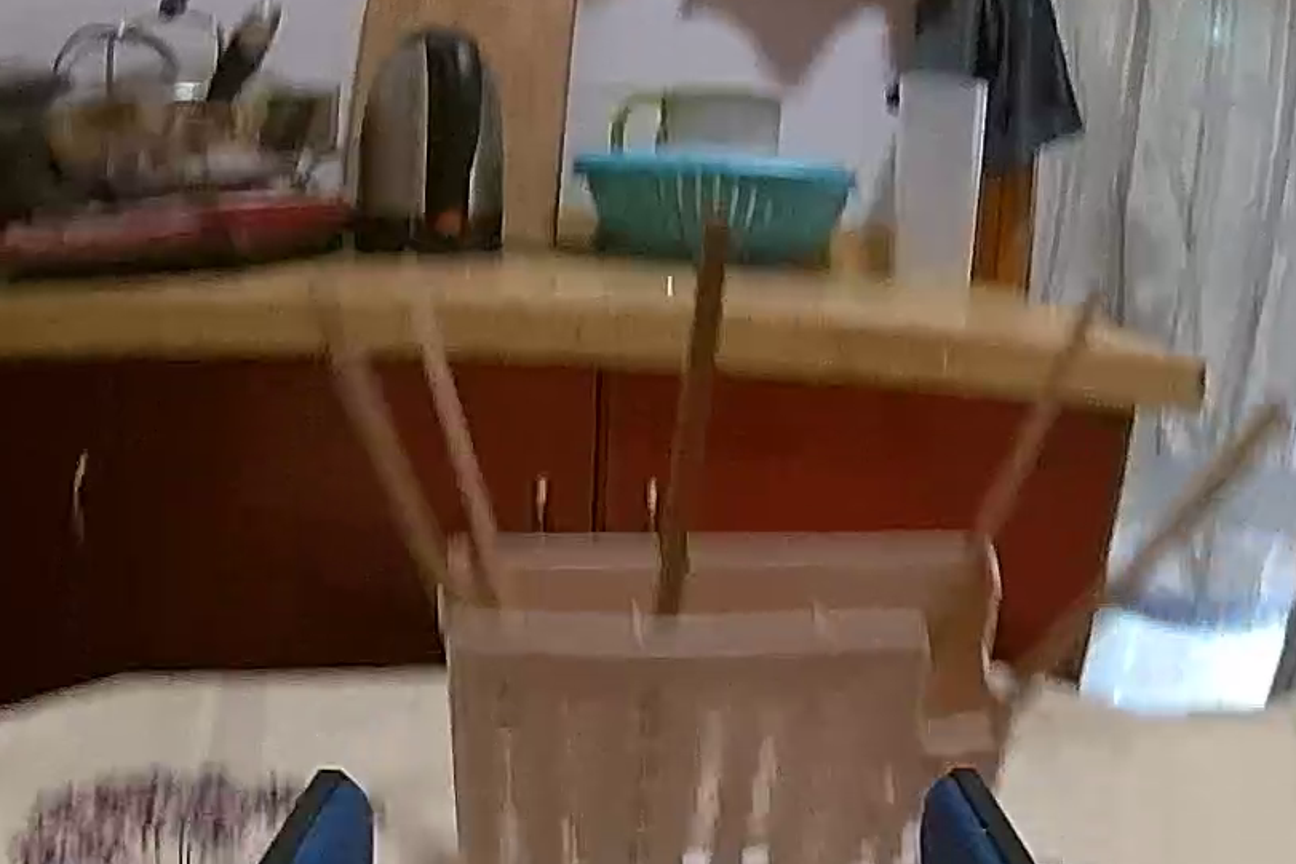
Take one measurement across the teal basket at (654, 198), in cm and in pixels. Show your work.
True size ≈ 24.0 cm
Edge pixels: (593, 200), (841, 214)
Apparent size = √((841 − 593)² + (214 − 200)²) = 248 px
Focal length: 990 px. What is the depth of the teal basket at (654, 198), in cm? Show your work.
Distance = focal length × true size ÷ apparent size = 990 × 24.0 ÷ 248 = 95.8 cm
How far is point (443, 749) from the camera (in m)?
0.47
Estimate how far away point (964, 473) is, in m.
0.64
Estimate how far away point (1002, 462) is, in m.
0.64
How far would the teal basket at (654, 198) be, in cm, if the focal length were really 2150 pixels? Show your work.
Distance = focal length × true size ÷ apparent size = 2150 × 24.0 ÷ 248 = 208.1 cm
